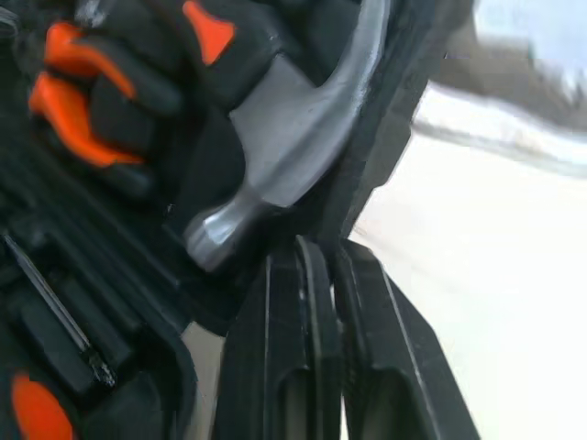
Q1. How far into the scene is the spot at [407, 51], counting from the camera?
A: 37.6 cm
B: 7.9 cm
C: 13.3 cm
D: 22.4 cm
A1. B

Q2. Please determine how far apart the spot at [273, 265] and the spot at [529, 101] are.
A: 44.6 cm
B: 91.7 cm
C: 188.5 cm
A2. A

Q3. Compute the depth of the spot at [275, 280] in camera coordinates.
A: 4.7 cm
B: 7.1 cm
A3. B

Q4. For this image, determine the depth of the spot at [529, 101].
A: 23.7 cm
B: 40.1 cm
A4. B

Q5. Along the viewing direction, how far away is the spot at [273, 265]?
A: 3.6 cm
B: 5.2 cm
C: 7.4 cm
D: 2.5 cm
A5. C

